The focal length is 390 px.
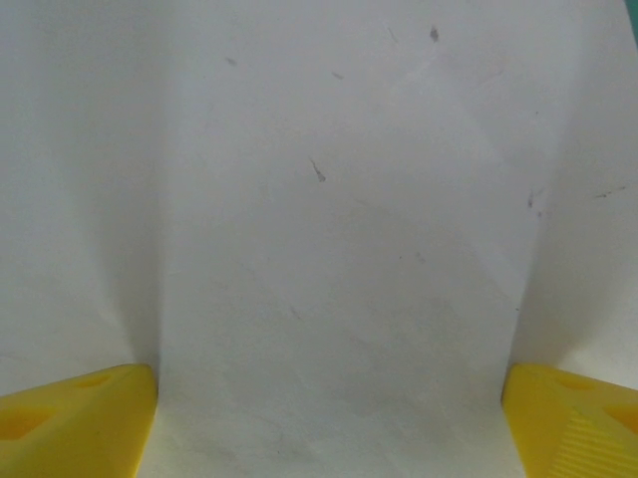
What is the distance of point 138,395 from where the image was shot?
0.086 m

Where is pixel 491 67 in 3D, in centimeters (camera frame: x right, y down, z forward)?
(3.5, -3.6, 8.1)

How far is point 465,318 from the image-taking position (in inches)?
3.49

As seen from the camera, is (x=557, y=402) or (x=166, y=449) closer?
(x=557, y=402)

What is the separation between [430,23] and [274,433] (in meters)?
0.099

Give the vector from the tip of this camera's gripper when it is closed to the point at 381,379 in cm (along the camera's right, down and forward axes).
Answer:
(1.2, -0.2, -0.2)

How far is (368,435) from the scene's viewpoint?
0.305 ft

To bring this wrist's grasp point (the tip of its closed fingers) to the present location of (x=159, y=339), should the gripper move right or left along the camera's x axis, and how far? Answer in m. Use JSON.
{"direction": "left", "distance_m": 0.040}

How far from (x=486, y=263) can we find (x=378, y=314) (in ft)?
0.088

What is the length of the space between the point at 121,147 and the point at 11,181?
0.089ft

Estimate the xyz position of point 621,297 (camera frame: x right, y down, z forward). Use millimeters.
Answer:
(67, 13, 87)

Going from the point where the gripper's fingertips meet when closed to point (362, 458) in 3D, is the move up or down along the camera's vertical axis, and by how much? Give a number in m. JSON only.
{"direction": "down", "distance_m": 0.018}

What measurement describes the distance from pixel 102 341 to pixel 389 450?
0.241ft

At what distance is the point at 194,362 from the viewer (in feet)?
0.303

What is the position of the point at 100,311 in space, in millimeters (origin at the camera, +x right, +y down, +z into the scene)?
(-53, 17, 91)

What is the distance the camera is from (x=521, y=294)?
87mm

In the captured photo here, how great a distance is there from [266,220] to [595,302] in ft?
0.250

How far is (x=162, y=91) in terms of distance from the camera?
0.084 m

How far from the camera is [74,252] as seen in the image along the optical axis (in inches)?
3.53

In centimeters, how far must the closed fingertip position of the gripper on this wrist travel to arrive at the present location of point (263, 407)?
1.7

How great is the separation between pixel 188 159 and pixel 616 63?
0.305 ft

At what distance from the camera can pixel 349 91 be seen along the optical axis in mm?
83

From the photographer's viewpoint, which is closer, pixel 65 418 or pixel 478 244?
pixel 65 418

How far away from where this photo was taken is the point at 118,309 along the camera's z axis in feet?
0.299
